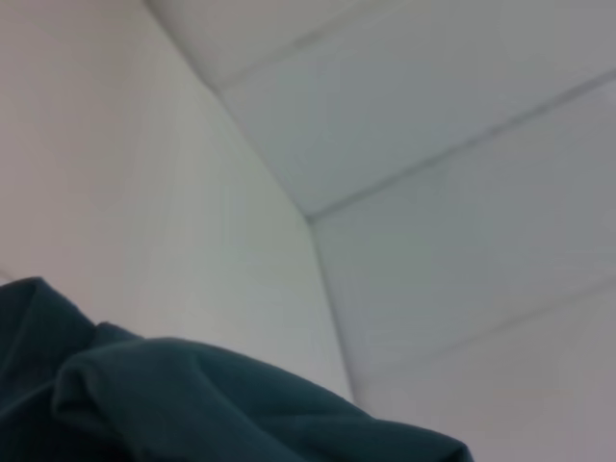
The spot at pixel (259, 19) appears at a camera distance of 87.6 cm.
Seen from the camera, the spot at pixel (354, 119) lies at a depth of 105.4 cm.
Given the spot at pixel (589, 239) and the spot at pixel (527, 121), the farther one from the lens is the spot at pixel (527, 121).
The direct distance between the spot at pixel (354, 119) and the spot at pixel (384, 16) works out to 19.4 cm.
